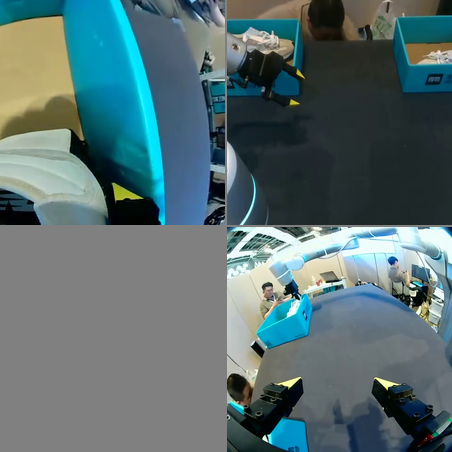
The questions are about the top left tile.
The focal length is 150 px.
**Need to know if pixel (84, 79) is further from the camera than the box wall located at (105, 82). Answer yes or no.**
yes

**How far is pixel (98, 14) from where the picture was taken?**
It's about 9.5 cm away.

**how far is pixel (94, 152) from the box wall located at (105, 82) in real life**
That's roughly 8.9 cm.

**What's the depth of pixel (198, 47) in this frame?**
I'd say 76.0 cm.

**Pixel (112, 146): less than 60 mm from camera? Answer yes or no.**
no

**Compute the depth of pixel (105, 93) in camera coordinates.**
Maybe 11.3 cm.

